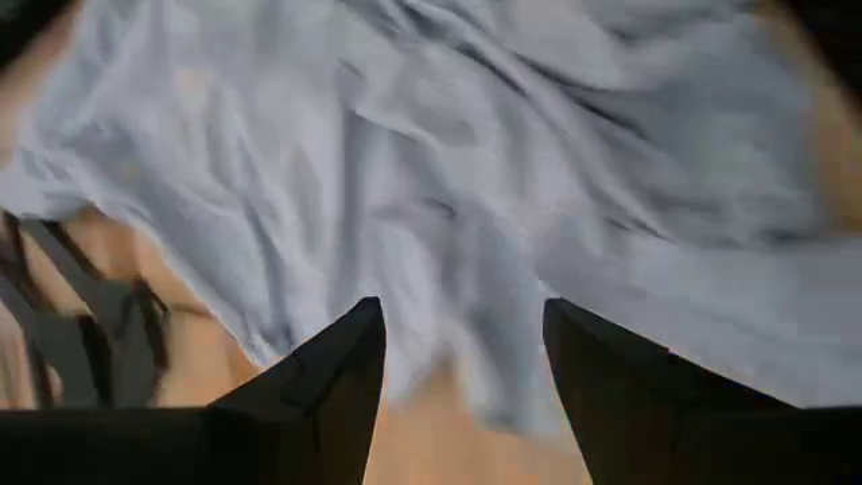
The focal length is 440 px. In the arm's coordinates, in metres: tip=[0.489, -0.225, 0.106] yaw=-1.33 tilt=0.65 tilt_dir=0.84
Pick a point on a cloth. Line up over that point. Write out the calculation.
Cloth: pixel (465, 159)
Going straight down, the gripper lands at: (532, 315)
Error right in the image ~ -0.029 m
Error up in the image ~ 0.073 m
Image right, in the arm's axes = (cos(yaw), sin(yaw)) = (cos(-1.33), sin(-1.33)) = (0.238, -0.971)
Image up, in the arm's axes = (-sin(yaw), cos(yaw)) = (0.971, 0.238)
Move = error right * image right + error up * image up = -0.029 * (0.238, -0.971) + 0.073 * (0.971, 0.238) = (0.064, 0.046) m
Goal = tip + move = (0.489, -0.225) + (0.064, 0.046) = (0.553, -0.179) m
Distance to move = sqrt(0.064**2 + 0.046**2) = 0.079 m
Lined up already (within 0.02 m)? 0.079 >= 0.02, so no
